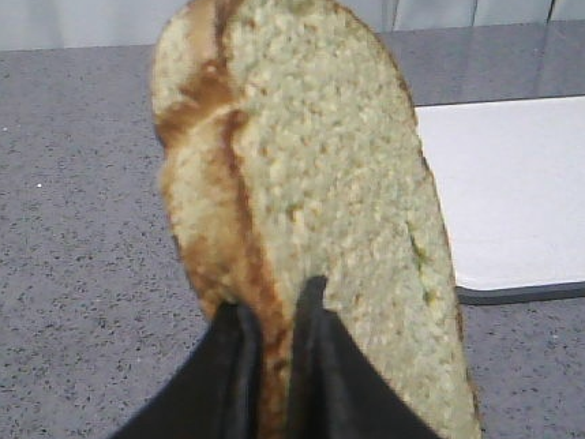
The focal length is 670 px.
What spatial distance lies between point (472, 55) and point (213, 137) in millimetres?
637

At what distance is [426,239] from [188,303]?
23.3 cm

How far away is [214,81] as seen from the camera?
0.394 feet

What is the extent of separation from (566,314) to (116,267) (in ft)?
0.870

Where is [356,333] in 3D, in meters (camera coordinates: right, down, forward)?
(0.013, 0.023, 0.138)

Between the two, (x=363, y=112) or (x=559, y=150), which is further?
(x=559, y=150)

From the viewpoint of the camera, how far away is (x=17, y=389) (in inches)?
13.12

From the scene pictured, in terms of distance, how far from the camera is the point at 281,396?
11.0cm

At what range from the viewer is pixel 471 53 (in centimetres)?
70.4

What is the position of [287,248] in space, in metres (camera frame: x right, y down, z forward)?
(-0.001, 0.005, 0.121)

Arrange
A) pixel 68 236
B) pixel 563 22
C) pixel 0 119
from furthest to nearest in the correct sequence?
pixel 563 22 → pixel 0 119 → pixel 68 236

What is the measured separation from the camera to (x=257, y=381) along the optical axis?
0.105 m

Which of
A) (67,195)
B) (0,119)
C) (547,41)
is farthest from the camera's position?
(547,41)

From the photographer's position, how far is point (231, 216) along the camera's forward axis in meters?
0.114

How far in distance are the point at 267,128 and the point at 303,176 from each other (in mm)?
13

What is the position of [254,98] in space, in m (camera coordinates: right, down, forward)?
(-0.007, -0.023, 0.126)

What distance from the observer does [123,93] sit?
61.3 centimetres

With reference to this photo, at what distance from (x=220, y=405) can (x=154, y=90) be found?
0.067m

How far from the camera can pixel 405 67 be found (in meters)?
0.672

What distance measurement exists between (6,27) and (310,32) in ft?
2.059

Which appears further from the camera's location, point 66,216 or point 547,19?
point 547,19

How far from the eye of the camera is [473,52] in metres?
0.704

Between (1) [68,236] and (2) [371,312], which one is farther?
(1) [68,236]
